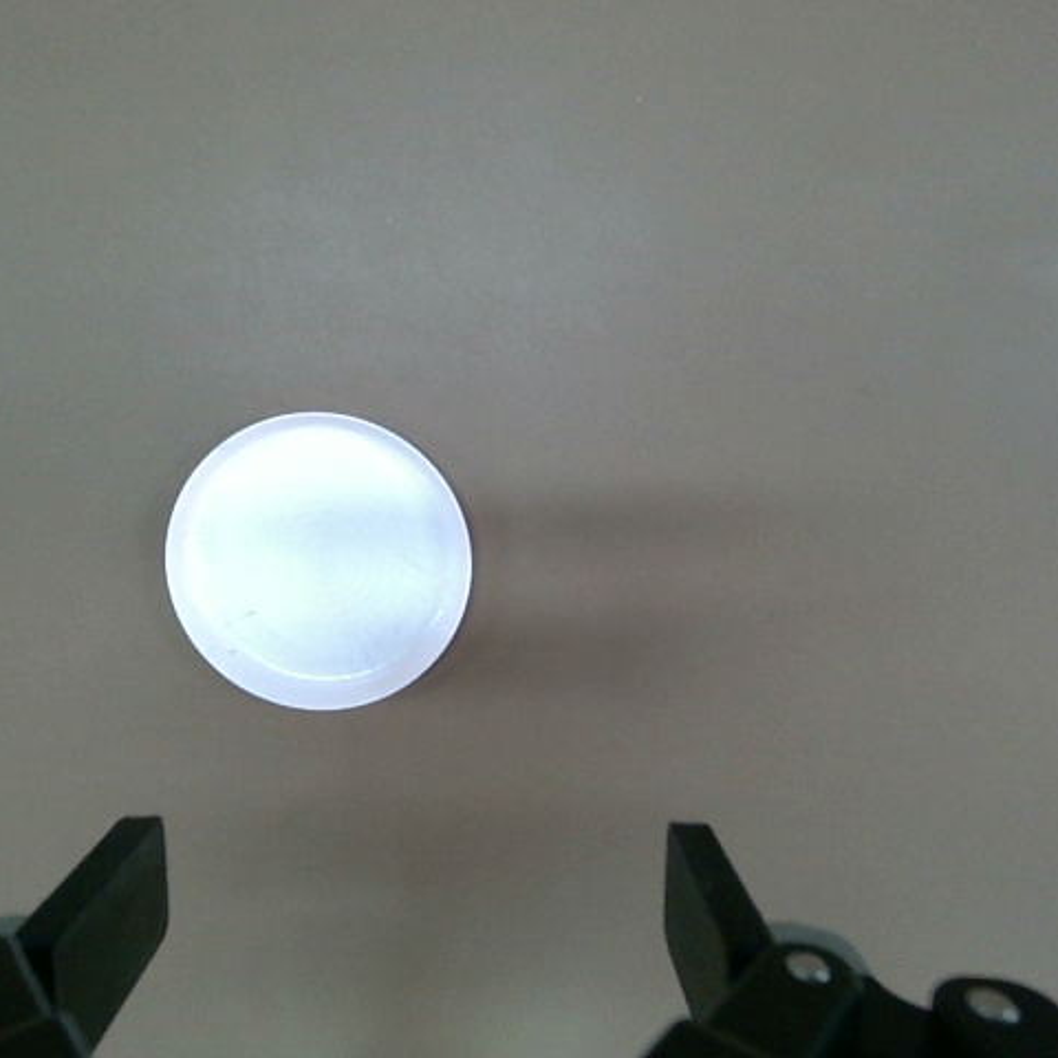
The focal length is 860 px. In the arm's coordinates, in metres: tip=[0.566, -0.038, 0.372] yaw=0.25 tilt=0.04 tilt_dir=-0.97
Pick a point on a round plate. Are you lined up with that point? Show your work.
Round plate: pixel (320, 556)
Going straight down, the gripper lands at: (447, 539)
Gap right in the picture ≈ -0.079 m
Gap up in the picture ≈ -0.011 m
Picture right, in the arm's axes = (cos(yaw), sin(yaw)) = (cos(0.25), sin(0.25)) = (0.969, 0.247)
Picture up, in the arm's axes = (-sin(yaw), cos(yaw)) = (-0.247, 0.969)
Move = gap right × picture right + gap up × picture up = -0.079 × (0.969, 0.247) + (-0.011) × (-0.247, 0.969) = (-0.074, -0.030) m
Target = tip + move = (0.566, -0.038) + (-0.074, -0.030) = (0.492, -0.068) m
Length of the move = √((-0.074)² + (-0.030)²) = 0.080 m
Lined up (within 0.02 m)? 0.080 ≥ 0.02, so no
